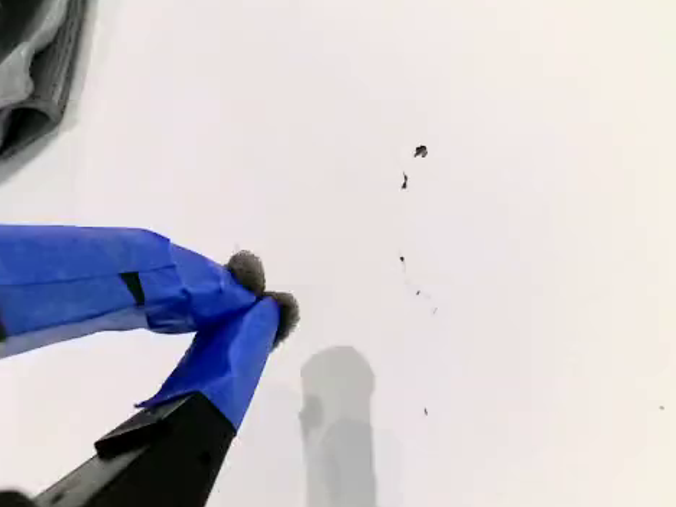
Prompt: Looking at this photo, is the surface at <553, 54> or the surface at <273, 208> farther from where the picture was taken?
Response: surface at <273, 208>

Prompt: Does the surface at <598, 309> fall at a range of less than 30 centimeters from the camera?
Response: Yes.

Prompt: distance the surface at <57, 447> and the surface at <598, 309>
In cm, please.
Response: 18

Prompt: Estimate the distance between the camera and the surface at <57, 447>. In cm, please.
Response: 22

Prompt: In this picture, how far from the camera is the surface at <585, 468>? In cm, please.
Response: 12

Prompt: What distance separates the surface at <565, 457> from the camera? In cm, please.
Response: 12

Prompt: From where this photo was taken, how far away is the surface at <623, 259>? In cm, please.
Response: 13

